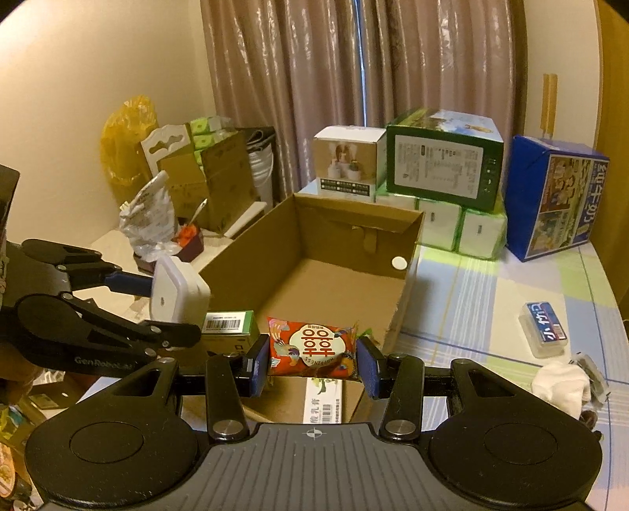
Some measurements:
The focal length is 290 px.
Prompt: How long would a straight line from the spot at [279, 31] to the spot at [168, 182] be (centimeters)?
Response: Around 103 cm

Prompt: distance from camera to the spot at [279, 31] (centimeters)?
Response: Around 121 cm

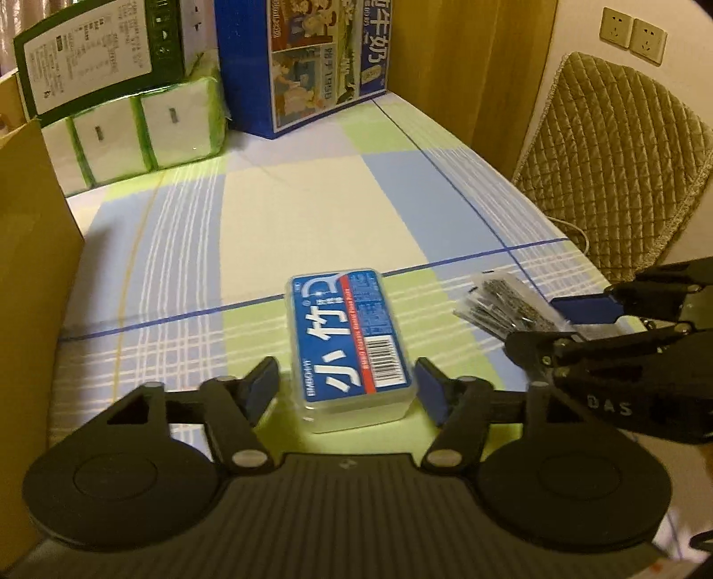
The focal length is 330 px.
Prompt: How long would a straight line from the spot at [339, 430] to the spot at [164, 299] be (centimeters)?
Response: Around 14 cm

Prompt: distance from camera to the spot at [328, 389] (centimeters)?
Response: Around 13 cm

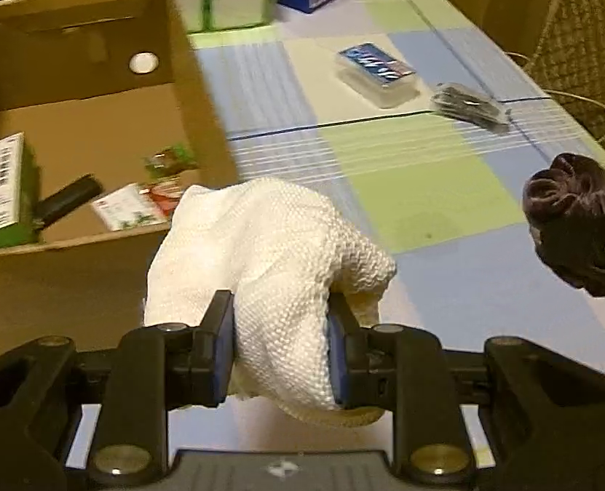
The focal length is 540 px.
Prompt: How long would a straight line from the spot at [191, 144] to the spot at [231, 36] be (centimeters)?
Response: Around 24 cm

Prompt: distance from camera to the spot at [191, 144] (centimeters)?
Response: Around 48 cm

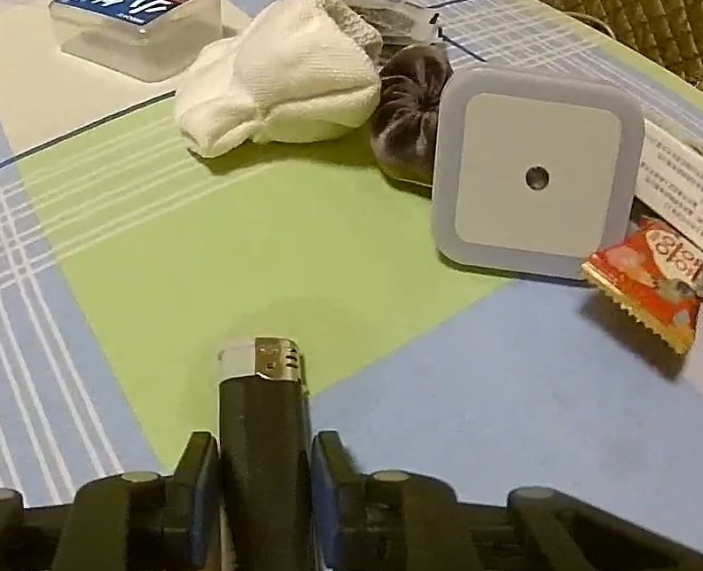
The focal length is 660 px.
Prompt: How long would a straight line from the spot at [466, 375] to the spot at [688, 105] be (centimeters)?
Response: Around 21 cm

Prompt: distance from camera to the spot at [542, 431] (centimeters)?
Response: Around 18 cm

